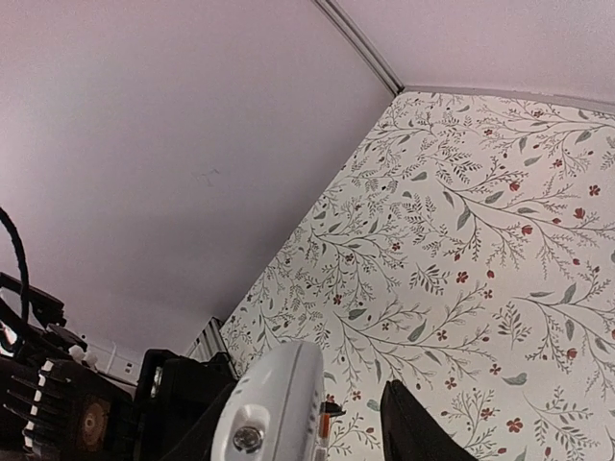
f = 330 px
(1) Could you work out the distance between pixel column 269, row 62 and pixel column 463, row 327? [centimetres] Tell me briefly.
Solution: The estimated distance from pixel column 463, row 327 to pixel column 269, row 62 is 59.9cm.
(2) Would you say pixel column 269, row 62 lies more than 30cm from where the camera is?
Solution: yep
(3) Is it the case that pixel column 360, row 84 is closer to the camera than pixel column 372, row 316?
Solution: nope
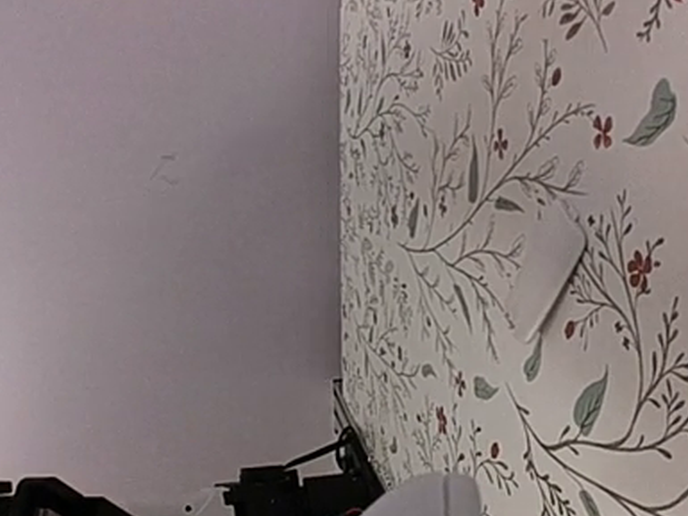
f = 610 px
(4) Could you work out the distance between pixel column 177, row 452 and pixel column 283, row 63? [centimetres] Tell me briefly.
Solution: The estimated distance from pixel column 283, row 63 to pixel column 177, row 452 is 51.7cm.
(5) Would you say pixel column 415, row 170 lies more than 60cm from where the camera is?
Solution: nope
(6) Is it the case that pixel column 177, row 452 is closer to the camera than pixel column 494, row 183?
Solution: nope
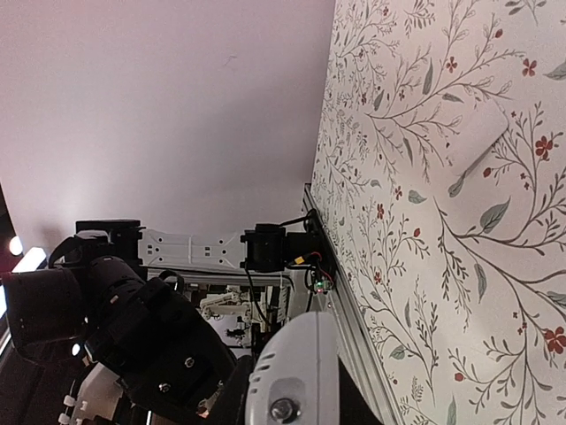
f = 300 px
(7) Could you work out the distance between pixel column 368, row 395 and pixel column 383, row 199? [centimetres] Tell me briefly.
Solution: The estimated distance from pixel column 383, row 199 to pixel column 368, row 395 is 24.2cm.
(8) Would you say pixel column 497, row 328 lies more than 10cm from where the camera is?
Solution: yep
(9) Is it the case that pixel column 368, row 395 is closer to the camera than pixel column 343, row 386?
Solution: nope
